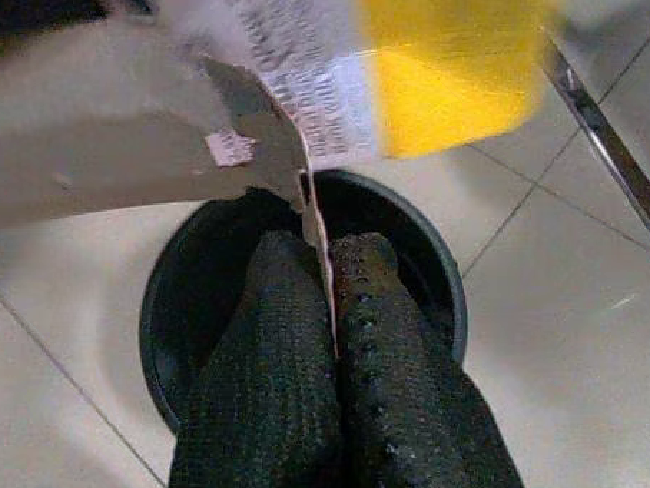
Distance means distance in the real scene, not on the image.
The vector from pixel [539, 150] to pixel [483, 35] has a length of 0.679 m.
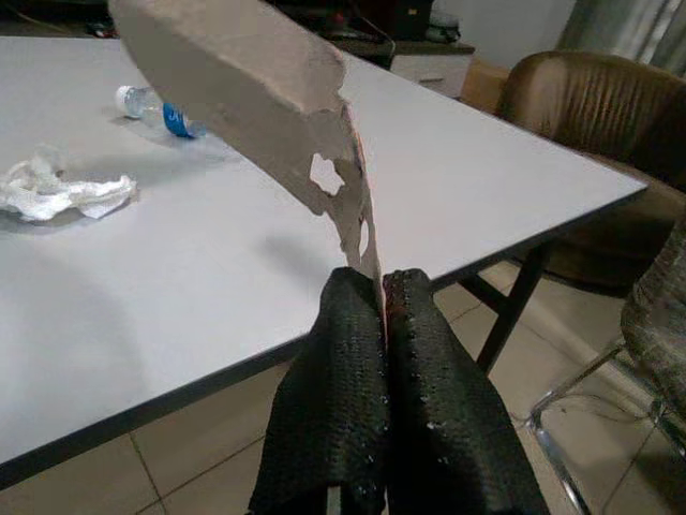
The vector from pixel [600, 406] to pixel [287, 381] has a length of 1.340 m.
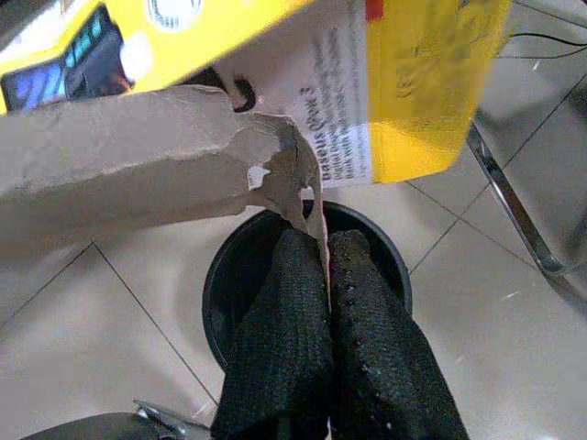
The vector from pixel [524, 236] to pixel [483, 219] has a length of 0.073 m.
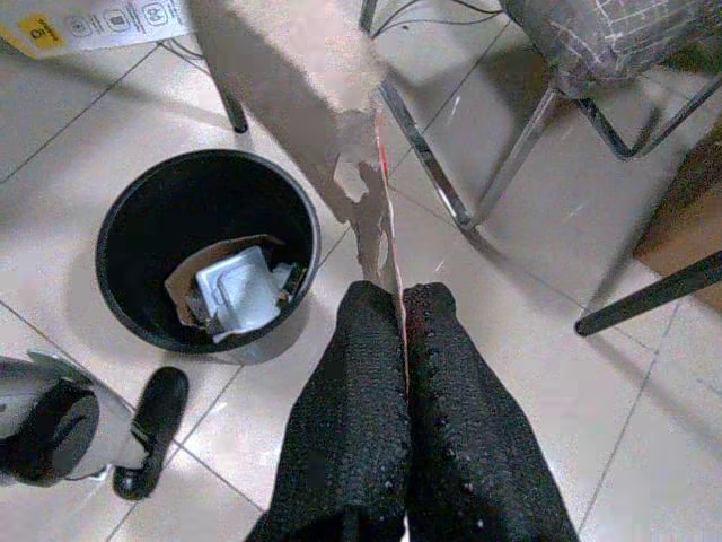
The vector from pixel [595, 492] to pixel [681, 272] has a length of 0.369 m.
